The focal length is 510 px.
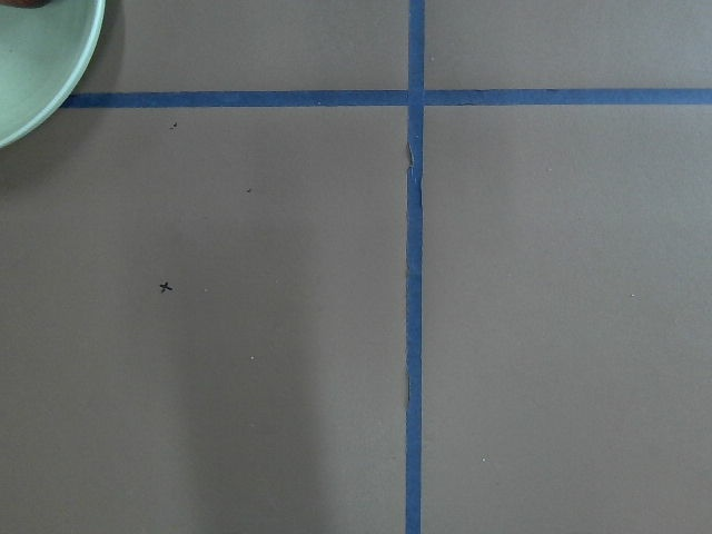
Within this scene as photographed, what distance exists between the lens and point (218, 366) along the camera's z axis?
0.343 m

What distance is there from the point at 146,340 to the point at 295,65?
0.207 metres

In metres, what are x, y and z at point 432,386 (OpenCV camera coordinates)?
(0.049, 0.080, 0.341)

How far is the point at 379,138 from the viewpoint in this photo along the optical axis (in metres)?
0.335

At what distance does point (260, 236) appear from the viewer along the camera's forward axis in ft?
1.112

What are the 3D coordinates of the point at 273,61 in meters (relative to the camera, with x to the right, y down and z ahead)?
(-0.055, -0.132, 0.334)

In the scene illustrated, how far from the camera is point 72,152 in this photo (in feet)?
1.112

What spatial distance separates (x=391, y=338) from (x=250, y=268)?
0.104m

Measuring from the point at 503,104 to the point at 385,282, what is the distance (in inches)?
5.43

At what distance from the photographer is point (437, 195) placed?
0.335m

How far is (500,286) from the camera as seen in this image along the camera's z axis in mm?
337

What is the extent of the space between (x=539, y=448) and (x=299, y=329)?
177mm

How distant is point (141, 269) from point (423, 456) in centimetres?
22.5

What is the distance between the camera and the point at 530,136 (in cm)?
33.3

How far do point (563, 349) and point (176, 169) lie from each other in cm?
28.0

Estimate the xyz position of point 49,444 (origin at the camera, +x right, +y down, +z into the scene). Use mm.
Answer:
(-209, 122, 348)

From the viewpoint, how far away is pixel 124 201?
1.115ft

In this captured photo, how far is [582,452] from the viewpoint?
0.340m
